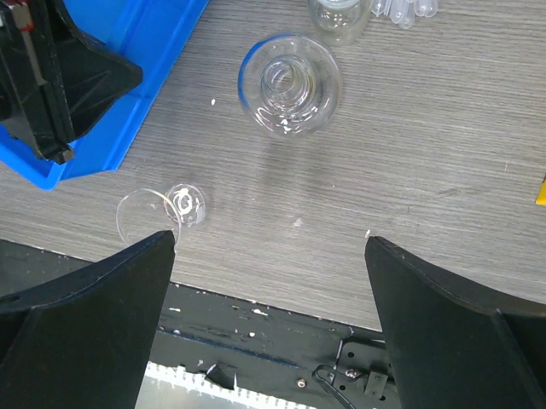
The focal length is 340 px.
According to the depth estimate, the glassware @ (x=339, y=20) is 27.2 cm from the camera.
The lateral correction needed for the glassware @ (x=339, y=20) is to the right.
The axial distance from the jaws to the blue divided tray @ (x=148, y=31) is 16.8 cm.
